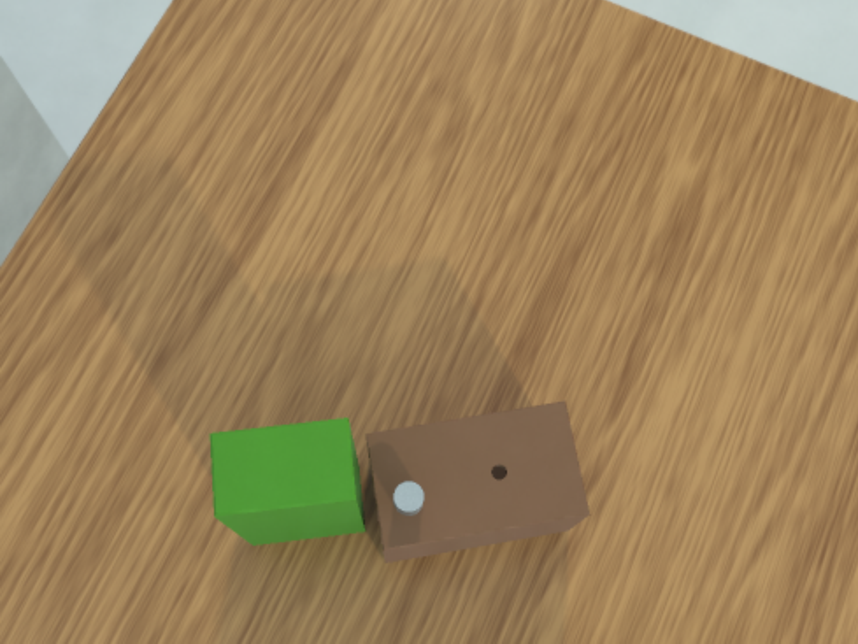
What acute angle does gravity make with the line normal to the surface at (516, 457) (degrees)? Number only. 0
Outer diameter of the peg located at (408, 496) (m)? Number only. 0.01
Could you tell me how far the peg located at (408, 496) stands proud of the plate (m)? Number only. 0.01
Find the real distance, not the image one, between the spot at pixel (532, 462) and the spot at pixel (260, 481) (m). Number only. 0.09
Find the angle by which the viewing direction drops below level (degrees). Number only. 72
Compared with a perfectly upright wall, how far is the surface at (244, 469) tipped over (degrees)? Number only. 90
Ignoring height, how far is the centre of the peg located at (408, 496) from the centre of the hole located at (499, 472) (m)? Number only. 0.03
